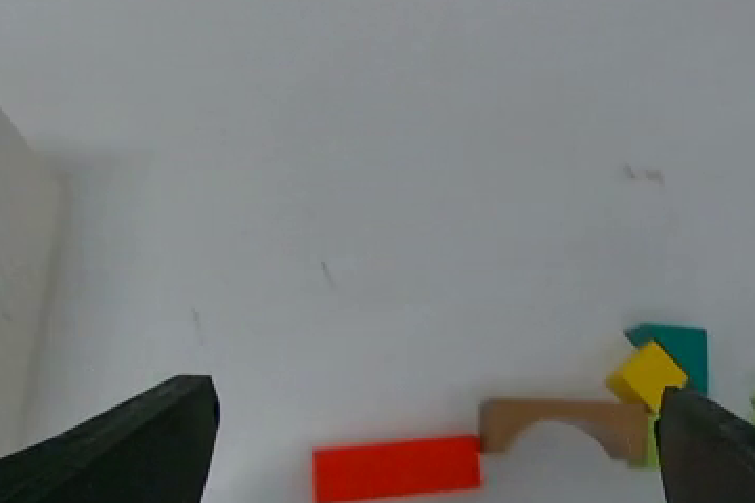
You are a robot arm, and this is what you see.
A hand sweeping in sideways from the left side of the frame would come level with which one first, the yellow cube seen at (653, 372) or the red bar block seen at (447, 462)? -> The red bar block.
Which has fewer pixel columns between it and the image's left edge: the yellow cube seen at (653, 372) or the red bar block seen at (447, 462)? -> The red bar block.
